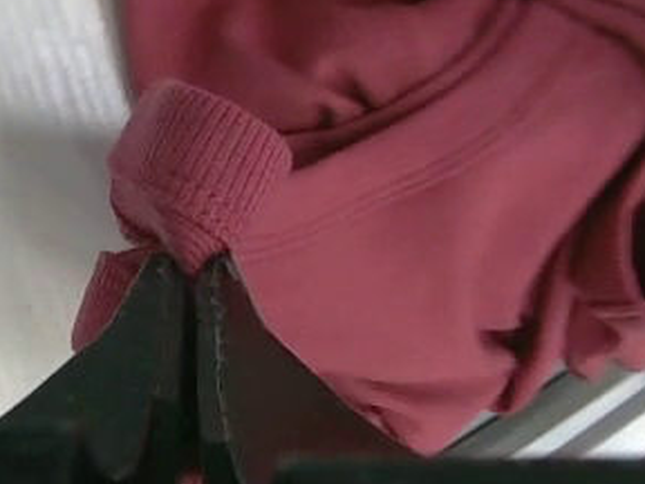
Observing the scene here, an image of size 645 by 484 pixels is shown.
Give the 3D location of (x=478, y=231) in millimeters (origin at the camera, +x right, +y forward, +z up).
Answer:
(43, 255, 3)

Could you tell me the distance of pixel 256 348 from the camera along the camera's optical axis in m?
0.102

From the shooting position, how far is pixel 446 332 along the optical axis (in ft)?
0.868

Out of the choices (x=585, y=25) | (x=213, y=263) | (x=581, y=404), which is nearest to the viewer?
(x=213, y=263)

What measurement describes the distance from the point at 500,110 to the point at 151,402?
0.189 meters

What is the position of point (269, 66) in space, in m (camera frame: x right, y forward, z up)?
(-0.015, 0.239, 0.048)

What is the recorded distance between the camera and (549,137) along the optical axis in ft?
0.852

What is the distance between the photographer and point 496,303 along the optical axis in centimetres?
27.9

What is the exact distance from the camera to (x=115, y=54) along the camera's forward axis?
23.9 centimetres

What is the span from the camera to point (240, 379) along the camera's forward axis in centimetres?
9.2

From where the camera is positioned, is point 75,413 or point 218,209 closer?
point 75,413

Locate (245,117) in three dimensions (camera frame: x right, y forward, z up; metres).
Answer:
(-0.013, 0.141, 0.020)

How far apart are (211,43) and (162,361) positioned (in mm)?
165

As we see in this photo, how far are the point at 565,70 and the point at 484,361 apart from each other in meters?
0.093

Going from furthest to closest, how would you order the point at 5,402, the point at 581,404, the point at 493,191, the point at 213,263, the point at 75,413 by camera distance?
the point at 581,404
the point at 493,191
the point at 5,402
the point at 213,263
the point at 75,413

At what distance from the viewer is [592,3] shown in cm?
27.9

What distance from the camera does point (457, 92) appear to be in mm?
252

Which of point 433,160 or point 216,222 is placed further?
point 433,160

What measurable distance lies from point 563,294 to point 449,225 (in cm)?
6.9

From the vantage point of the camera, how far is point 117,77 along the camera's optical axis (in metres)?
0.239

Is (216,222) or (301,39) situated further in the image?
(301,39)

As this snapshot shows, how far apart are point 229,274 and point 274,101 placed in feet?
0.370

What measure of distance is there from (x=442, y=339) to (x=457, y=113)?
0.216 ft
